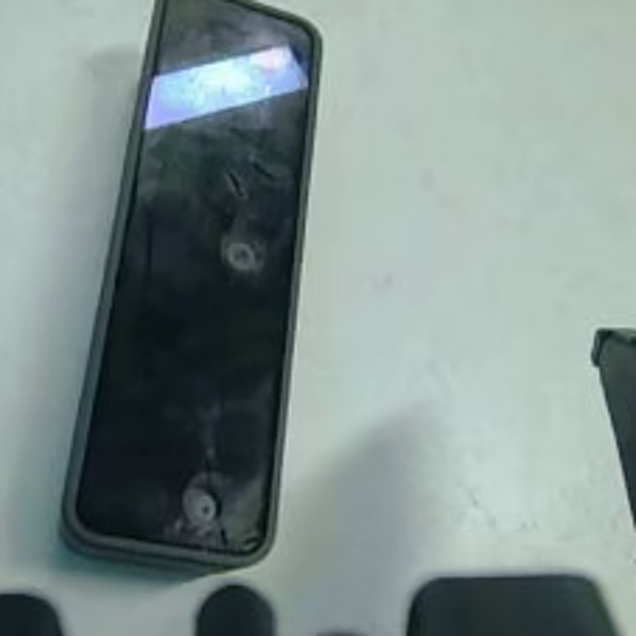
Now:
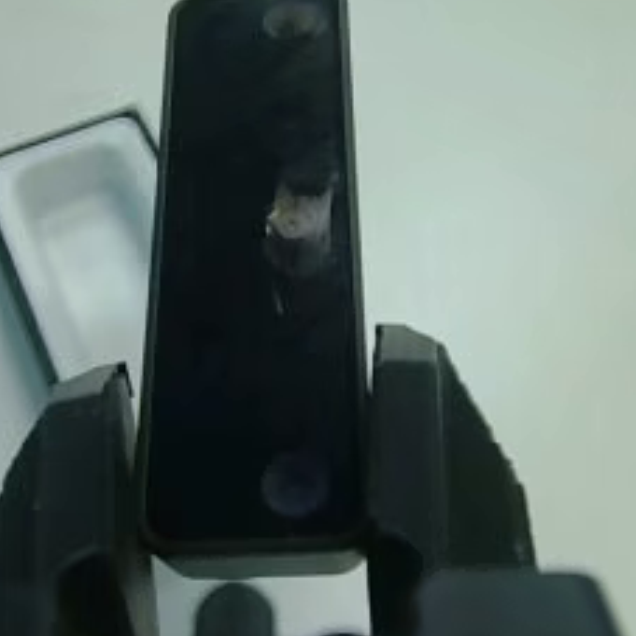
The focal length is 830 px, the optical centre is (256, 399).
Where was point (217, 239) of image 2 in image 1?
moved
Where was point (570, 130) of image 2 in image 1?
out of view
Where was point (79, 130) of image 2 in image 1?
out of view
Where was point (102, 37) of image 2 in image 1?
out of view
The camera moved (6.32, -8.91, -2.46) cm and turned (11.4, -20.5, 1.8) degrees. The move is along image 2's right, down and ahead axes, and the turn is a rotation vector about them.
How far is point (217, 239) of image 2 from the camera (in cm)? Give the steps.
In image 1: it moved, so can't triangulate
Estimated depth ≈ 11.7 cm
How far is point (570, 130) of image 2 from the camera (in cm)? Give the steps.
In image 1: out of view, so can't triangulate
Estimated depth ≈ 23.9 cm
